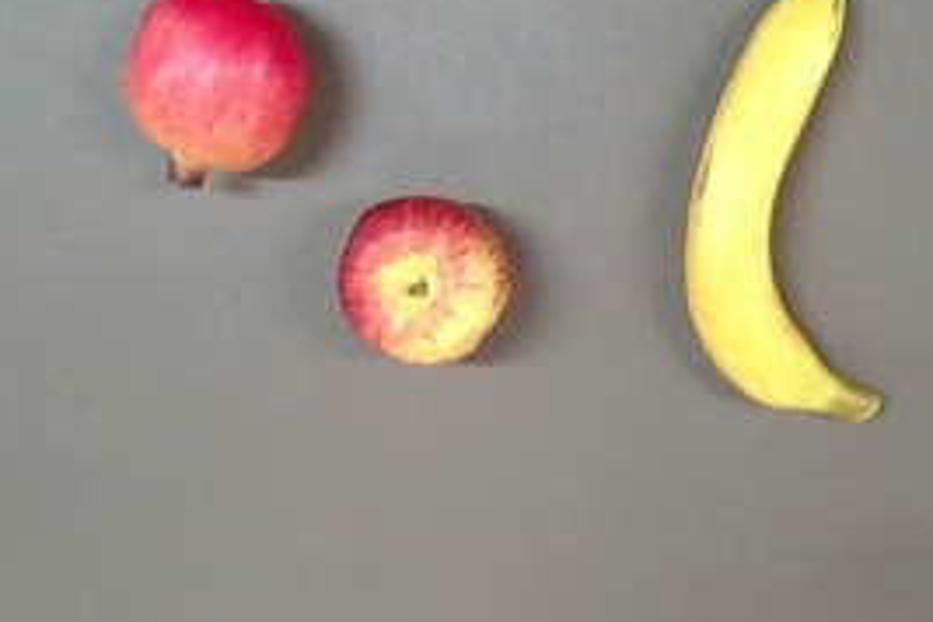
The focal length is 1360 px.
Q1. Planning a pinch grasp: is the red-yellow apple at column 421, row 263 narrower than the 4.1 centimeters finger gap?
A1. no

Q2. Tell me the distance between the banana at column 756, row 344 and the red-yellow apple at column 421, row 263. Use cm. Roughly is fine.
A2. 15 centimeters

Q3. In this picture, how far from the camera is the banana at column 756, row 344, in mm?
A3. I'd say 587 millimeters.

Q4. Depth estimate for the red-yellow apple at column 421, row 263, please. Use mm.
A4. 568 millimeters or so.

